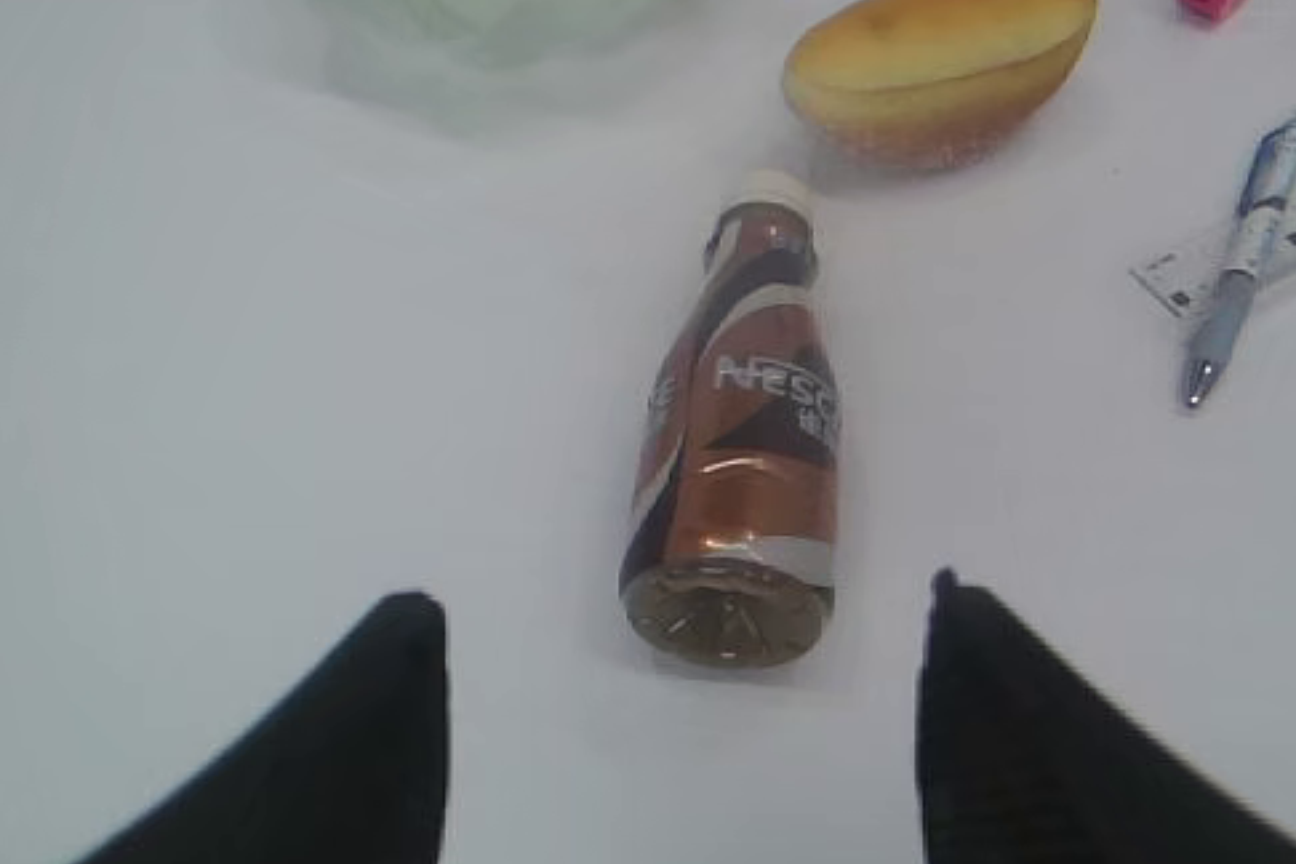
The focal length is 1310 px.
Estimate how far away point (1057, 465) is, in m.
0.403
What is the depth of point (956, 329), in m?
0.439
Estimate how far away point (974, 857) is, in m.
0.102
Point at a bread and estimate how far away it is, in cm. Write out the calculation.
Pixel: (937, 62)
Edges: (801, 116), (1095, 18)
Apparent span = √((1095 - 801)² + (116 - 18)²) = 310 px
Real span ≈ 10.8 cm
Depth = focal length × real span / apparent span = 1310 × 10.8 / 310 = 45.6 cm
